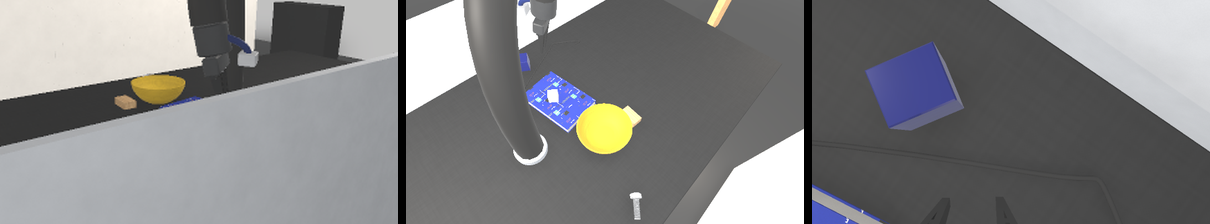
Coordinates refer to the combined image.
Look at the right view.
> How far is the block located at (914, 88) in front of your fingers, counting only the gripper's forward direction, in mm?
25 mm
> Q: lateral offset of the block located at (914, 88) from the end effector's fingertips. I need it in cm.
left 3.5 cm
